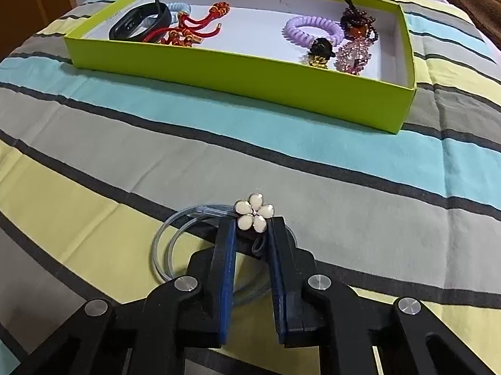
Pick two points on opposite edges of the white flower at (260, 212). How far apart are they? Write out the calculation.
Physical span ≈ 1.4 cm
Endpoints: (240, 216), (273, 210)
Span in the image = √((273 − 240)² + (216 − 210)²) = 34 px
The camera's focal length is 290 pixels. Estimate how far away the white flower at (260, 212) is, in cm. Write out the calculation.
Distance from the camera = focal length × physical span / span in the image = 290 × 1.4 / 34 = 11.9 cm
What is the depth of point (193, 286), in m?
0.076
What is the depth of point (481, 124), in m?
0.158
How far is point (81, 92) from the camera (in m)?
0.206
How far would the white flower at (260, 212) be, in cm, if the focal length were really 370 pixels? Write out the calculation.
Distance from the camera = focal length × physical span / span in the image = 370 × 1.4 / 34 = 15.2 cm
